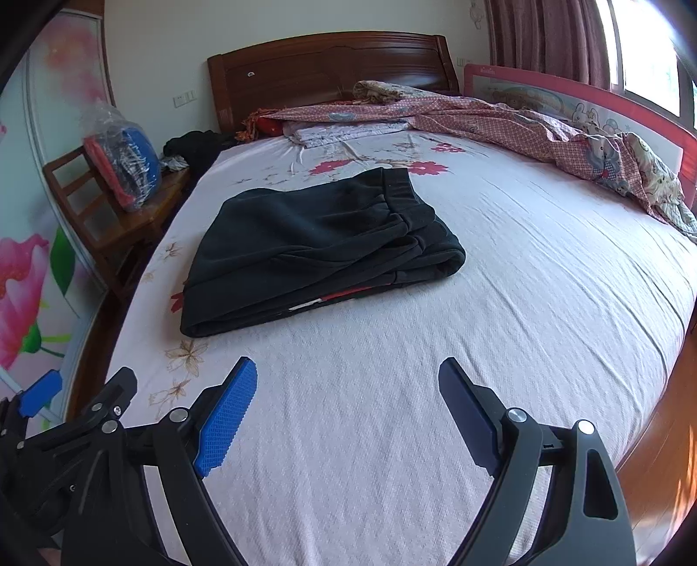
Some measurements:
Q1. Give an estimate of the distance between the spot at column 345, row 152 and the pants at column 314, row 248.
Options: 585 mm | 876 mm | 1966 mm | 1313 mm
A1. 585 mm

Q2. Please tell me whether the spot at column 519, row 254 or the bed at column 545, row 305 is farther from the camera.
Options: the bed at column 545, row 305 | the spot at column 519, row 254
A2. the spot at column 519, row 254

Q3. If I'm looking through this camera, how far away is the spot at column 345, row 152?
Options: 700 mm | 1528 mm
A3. 700 mm

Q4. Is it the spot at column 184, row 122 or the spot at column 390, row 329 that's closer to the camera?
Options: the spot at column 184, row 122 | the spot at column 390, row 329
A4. the spot at column 390, row 329

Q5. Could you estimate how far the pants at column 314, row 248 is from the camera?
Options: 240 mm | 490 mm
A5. 240 mm

